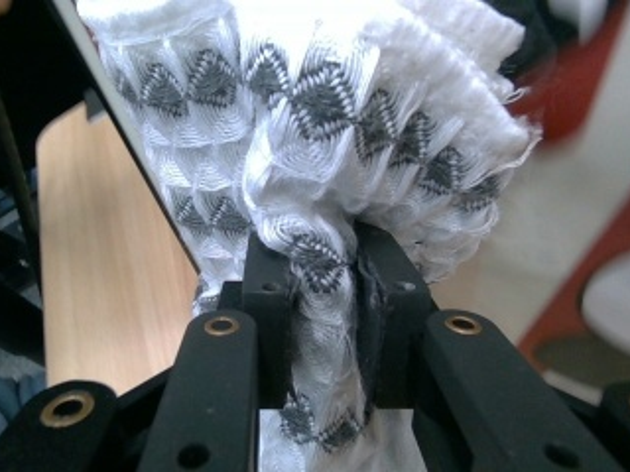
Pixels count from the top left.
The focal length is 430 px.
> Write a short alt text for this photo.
A black robotic gripper holds a bunched white cloth with dark diamond patterns, with a wooden surface behind it.
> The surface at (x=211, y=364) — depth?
6.0 centimetres.
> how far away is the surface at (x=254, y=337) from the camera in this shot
6.7 centimetres.
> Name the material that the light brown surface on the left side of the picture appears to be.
Wood or wood-look laminate
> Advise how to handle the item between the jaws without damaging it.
Grip it firmly but gently, and move it slowly so that its loose threads don't snag or pull.
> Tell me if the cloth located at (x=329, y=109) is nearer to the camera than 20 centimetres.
Yes.
